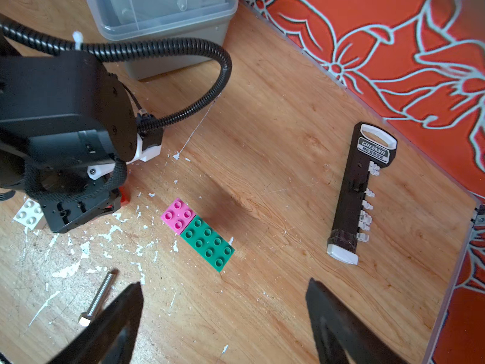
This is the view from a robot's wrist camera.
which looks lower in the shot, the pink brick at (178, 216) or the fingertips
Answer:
The fingertips are lower in the shot.
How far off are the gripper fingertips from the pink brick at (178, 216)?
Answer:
Measured at the fingertips, my distance to the pink brick at (178, 216) is 168 mm.
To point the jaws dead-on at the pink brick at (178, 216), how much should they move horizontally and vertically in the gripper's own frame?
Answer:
The sideways and vertical offset from the gripper's axis to the pink brick at (178, 216) is 60 mm to the left and 65 mm down.
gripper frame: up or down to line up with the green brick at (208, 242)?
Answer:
For pointing at the green brick at (208, 242), the required vertical shift in gripper coordinates is down.
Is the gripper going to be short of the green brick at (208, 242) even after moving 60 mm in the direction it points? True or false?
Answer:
True.
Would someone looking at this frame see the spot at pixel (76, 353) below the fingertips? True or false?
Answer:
True.
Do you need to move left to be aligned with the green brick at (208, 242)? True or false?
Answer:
True.
